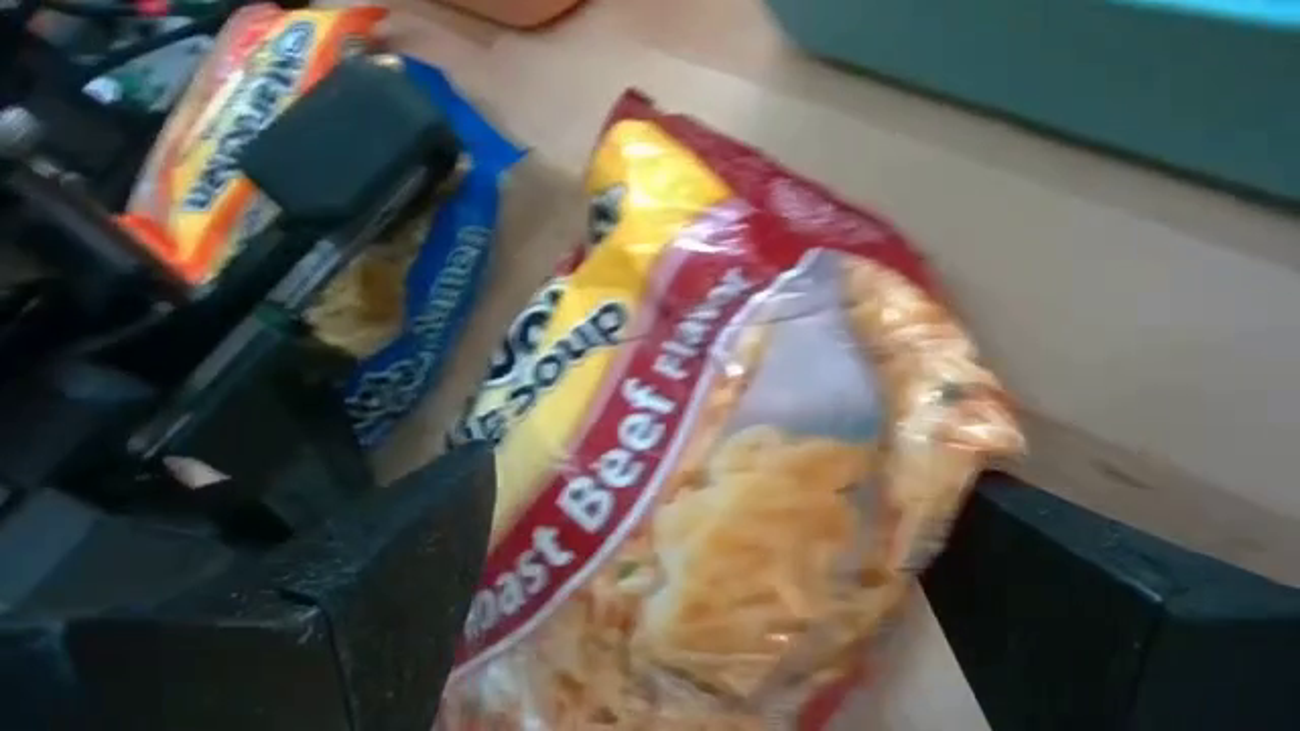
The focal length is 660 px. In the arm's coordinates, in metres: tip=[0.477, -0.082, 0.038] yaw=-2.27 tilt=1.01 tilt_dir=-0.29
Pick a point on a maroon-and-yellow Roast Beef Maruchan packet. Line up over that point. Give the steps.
Maroon-and-yellow Roast Beef Maruchan packet: pixel (752, 409)
Going straight down, the gripper lands at: (711, 473)
Error right in the image ≈ 0.013 m
Error up in the image ≈ 0.005 m
Image right, in the arm's axes = (cos(yaw), sin(yaw)) = (cos(-2.27), sin(-2.27)) = (-0.644, -0.765)
Image up, in the arm's axes = (-sin(yaw), cos(yaw)) = (0.765, -0.644)
Move = error right × image right + error up × image up = 0.013 × (-0.644, -0.765) + 0.005 × (0.765, -0.644) = (-0.005, -0.013) m
Goal = tip + move = (0.477, -0.082) + (-0.005, -0.013) = (0.472, -0.095) m
Length of the move = √((-0.005)² + (-0.013)²) = 0.014 m
Already lined up (within 0.02 m)? 0.014 < 0.02, so yes
